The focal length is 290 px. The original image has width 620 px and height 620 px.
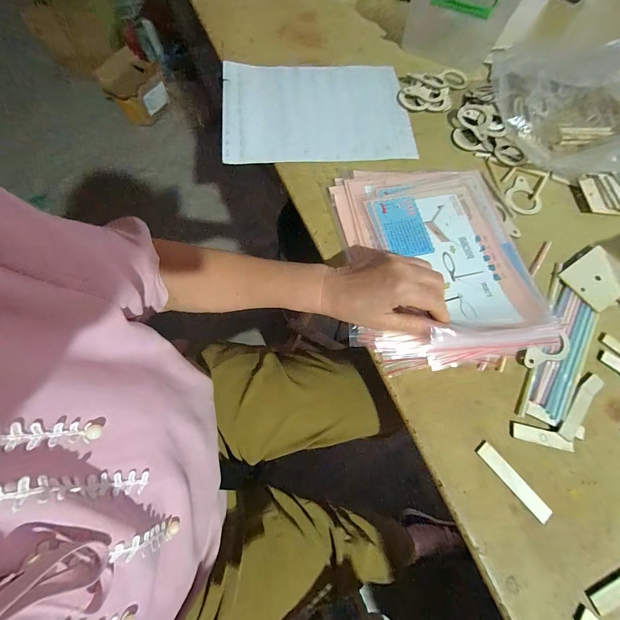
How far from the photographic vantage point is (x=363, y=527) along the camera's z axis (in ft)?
2.05

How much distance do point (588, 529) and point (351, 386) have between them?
0.830ft

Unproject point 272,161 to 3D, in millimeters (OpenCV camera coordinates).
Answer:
(-53, -209, 416)

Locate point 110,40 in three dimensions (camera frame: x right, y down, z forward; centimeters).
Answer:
(-87.8, -118.8, 129.6)

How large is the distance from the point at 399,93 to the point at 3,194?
51.3cm

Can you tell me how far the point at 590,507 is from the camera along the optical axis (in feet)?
0.92

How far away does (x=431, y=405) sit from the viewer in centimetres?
31.5

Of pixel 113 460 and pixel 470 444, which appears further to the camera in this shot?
pixel 470 444

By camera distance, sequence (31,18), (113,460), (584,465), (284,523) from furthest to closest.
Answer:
(31,18) > (284,523) > (584,465) > (113,460)

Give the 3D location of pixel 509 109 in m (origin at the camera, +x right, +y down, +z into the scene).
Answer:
(0.303, -0.304, 0.446)

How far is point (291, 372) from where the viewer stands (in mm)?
406

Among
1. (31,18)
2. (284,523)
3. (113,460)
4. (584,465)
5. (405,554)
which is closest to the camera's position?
(113,460)

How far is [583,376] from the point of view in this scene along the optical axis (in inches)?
12.71

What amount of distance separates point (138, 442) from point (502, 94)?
2.140ft

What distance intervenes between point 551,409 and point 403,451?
0.78m

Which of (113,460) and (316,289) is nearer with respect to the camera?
(113,460)

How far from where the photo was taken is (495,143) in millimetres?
433

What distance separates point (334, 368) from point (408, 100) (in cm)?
42.9

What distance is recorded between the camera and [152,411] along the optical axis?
264mm

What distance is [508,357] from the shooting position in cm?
32.6

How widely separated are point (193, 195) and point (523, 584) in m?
1.45

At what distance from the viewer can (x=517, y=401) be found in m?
0.32

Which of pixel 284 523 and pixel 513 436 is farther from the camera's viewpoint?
pixel 284 523
